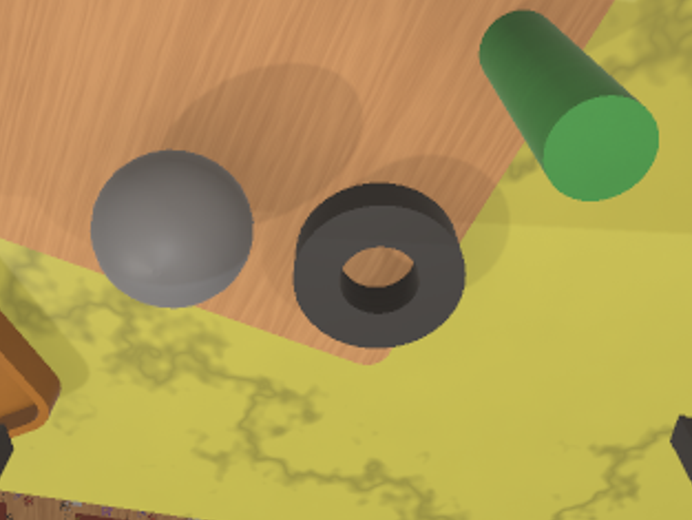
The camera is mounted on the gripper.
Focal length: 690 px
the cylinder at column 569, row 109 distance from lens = 0.163 metres.
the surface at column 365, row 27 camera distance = 0.239 metres.
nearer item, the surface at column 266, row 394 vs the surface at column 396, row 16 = The surface at column 396, row 16.
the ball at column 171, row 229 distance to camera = 0.222 metres.
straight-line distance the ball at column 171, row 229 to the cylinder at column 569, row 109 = 0.127 metres.
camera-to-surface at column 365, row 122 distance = 0.258 metres.
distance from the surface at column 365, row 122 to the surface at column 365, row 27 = 0.036 metres.
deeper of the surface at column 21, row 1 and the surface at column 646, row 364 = The surface at column 646, row 364.
